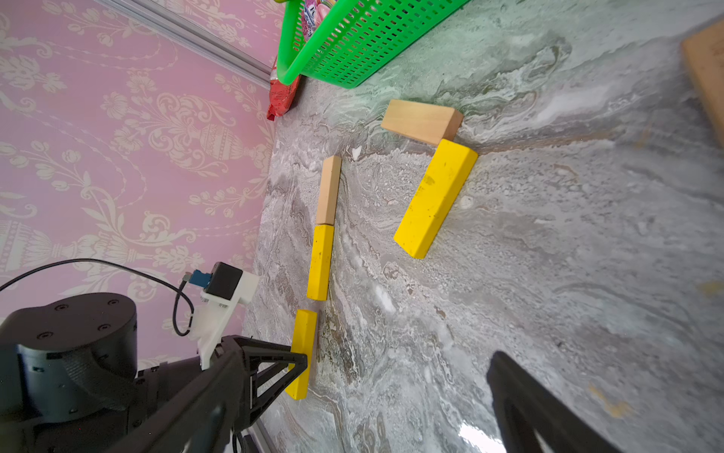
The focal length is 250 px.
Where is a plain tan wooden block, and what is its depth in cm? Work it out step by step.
Pixel: (329, 190)
Endpoints: (324, 224), (333, 156)
Size in the image = sqrt((333 - 324)**2 + (224 - 156)**2) = 69 px
Actual size ~ 9.0 cm
Depth = focal length * actual size / size in the image = 250 * 9.0 / 69 = 32.6 cm
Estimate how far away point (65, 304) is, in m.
0.188
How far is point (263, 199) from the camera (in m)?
0.689
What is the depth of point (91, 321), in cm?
18.0
